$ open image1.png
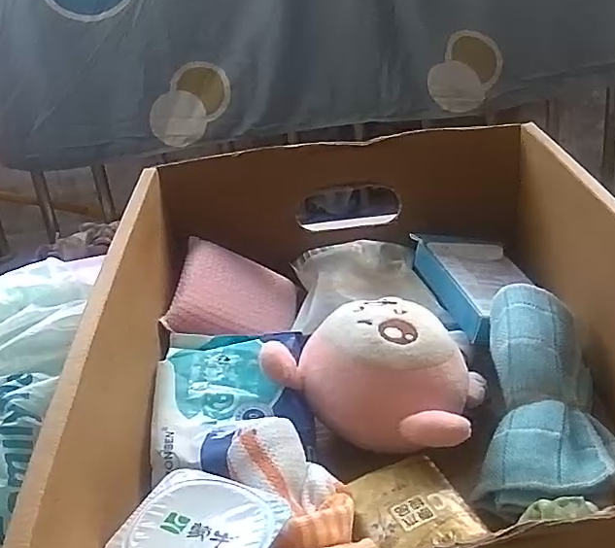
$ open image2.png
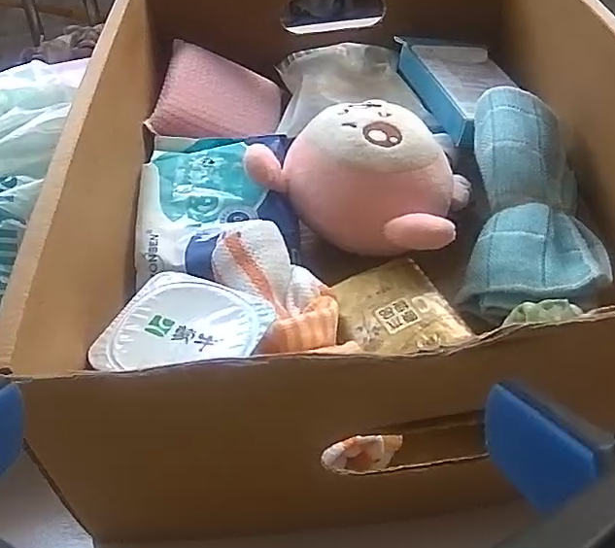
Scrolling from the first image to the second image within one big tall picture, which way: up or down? down
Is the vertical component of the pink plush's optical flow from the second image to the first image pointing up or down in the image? down
